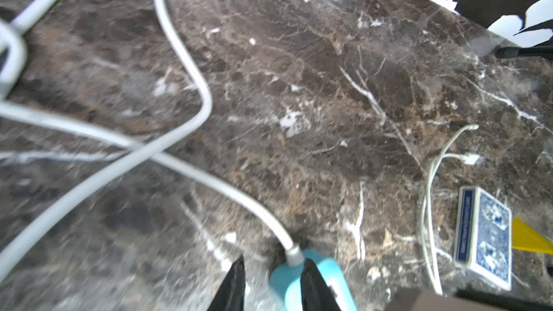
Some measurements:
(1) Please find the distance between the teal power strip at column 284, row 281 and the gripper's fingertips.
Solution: Approx. 6.8 centimeters
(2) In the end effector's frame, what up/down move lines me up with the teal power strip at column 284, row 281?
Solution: 5.9 centimeters down
